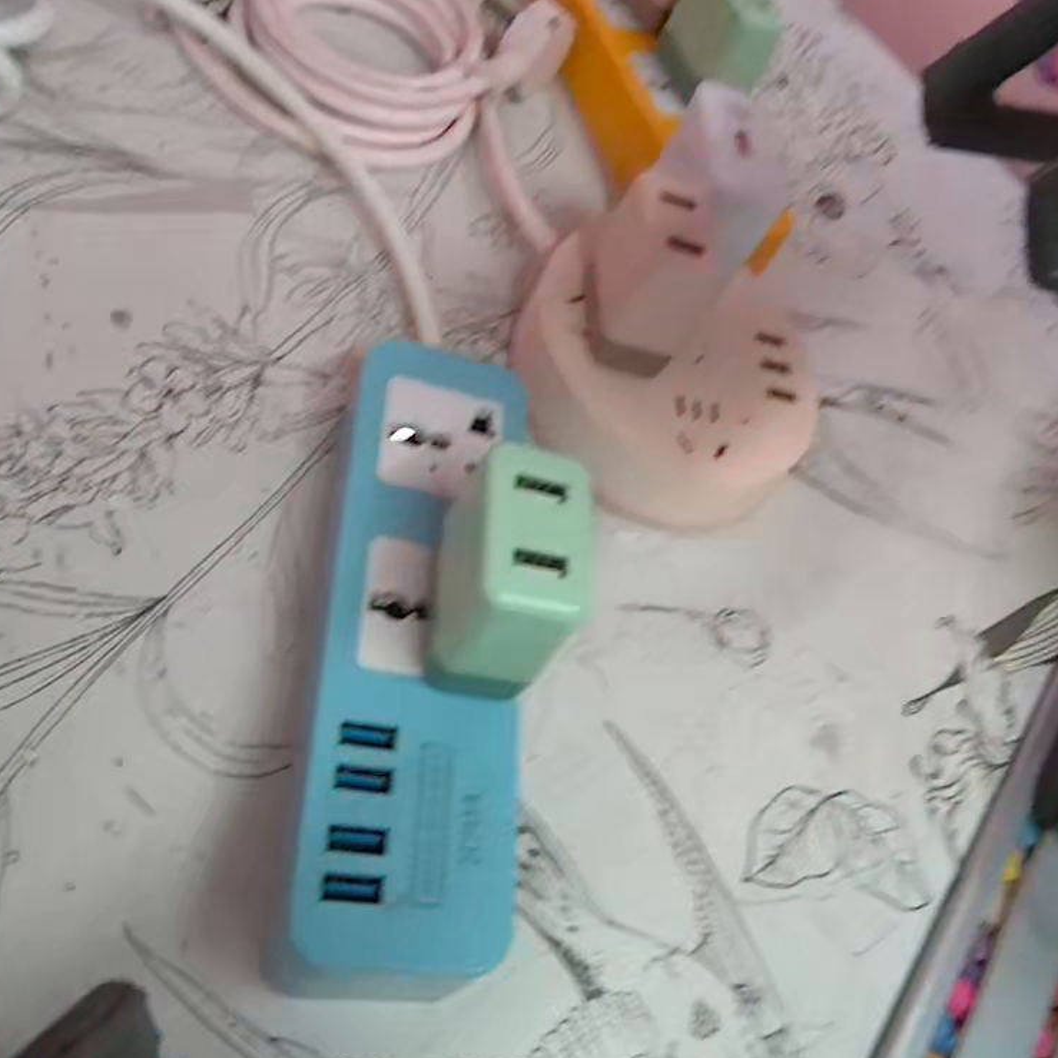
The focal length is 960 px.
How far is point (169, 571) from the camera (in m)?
0.244
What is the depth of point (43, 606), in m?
0.228
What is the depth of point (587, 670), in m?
0.285
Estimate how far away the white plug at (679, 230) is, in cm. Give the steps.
True size ≈ 8.6 cm
Edges: (594, 353), (752, 126)
Size in the image = √((752 − 594)² + (353 − 126)²) = 277 px
Distance from the camera = focal length × true size / size in the image = 960 × 8.6 / 277 = 29.8 cm
